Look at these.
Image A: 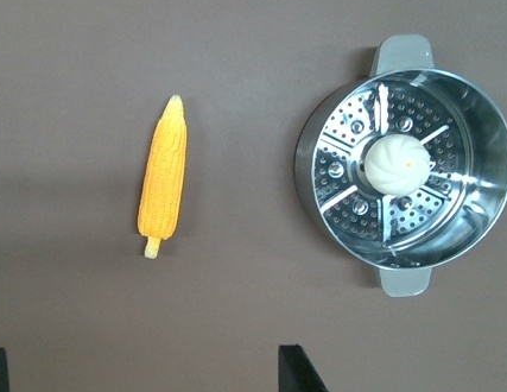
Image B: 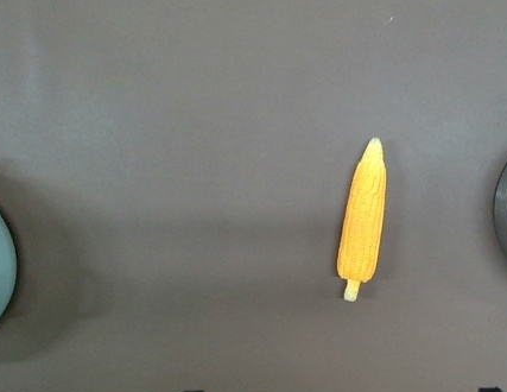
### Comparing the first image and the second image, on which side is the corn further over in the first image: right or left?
left

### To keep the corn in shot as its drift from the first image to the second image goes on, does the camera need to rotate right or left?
right

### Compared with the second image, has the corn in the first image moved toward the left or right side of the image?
left

